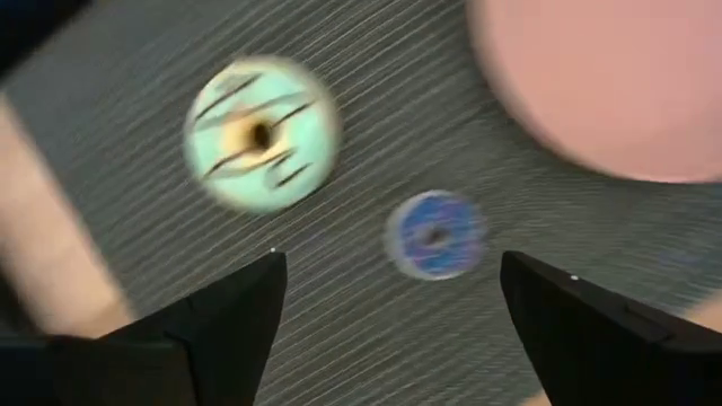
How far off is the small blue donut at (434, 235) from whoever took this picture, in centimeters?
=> About 20.0 centimeters
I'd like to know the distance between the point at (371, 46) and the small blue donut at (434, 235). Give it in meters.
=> About 0.116 meters
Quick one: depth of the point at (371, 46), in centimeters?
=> About 21.4 centimeters
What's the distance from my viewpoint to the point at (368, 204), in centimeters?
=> About 21.9 centimeters
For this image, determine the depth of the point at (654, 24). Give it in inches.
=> About 7.7 inches
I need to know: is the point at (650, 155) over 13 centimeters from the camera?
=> Yes
